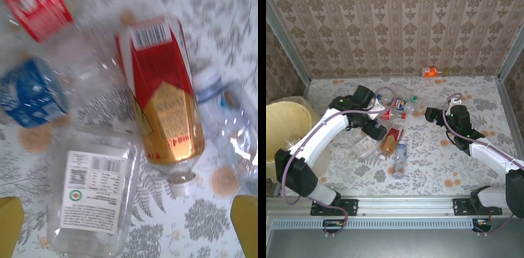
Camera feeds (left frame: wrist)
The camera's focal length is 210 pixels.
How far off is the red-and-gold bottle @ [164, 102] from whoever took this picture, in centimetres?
19.6
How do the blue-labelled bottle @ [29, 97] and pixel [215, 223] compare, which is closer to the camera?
blue-labelled bottle @ [29, 97]
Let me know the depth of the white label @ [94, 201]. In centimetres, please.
21.7
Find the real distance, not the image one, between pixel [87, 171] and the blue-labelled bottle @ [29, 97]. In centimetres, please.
9.2
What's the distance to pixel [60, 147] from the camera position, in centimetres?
26.0
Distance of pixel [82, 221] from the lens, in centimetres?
21.8
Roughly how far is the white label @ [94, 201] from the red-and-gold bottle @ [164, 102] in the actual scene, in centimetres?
12.4
